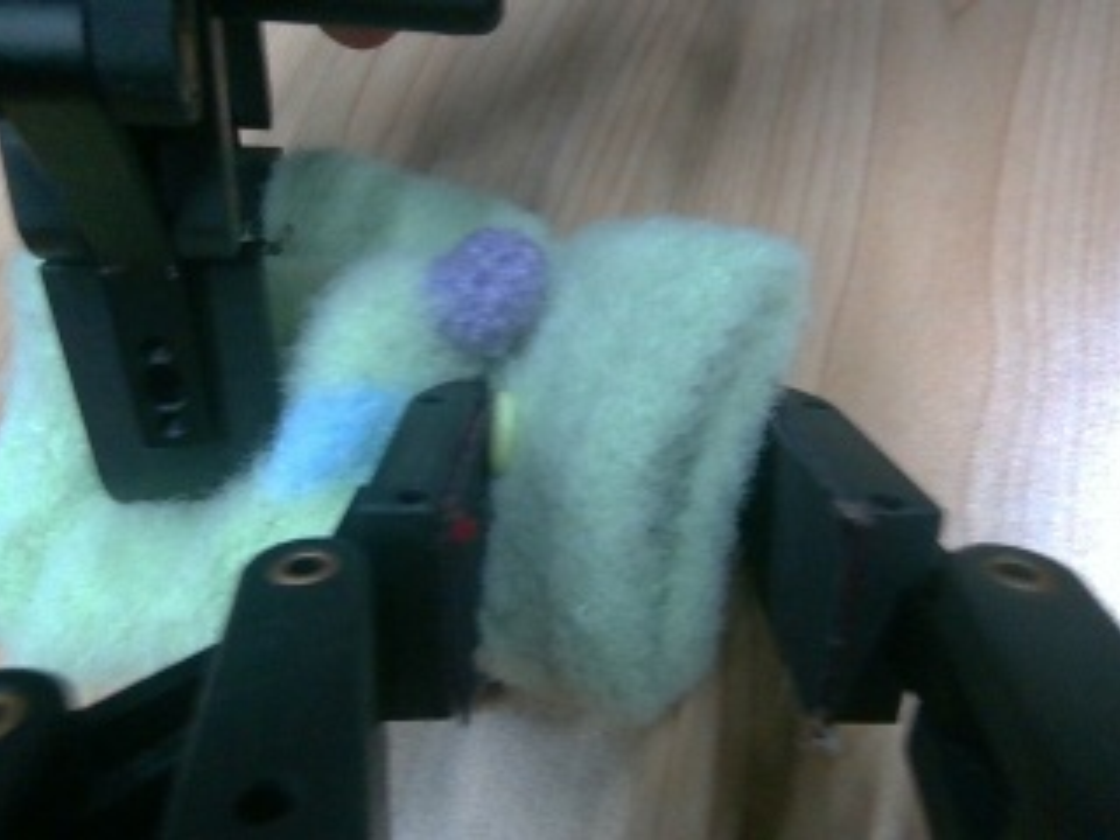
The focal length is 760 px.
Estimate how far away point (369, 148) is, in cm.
16.9
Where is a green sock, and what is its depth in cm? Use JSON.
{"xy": [628, 456], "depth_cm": 8.3}
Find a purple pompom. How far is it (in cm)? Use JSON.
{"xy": [488, 295], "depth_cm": 9.5}
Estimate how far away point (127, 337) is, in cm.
8.8
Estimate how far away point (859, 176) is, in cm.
12.5
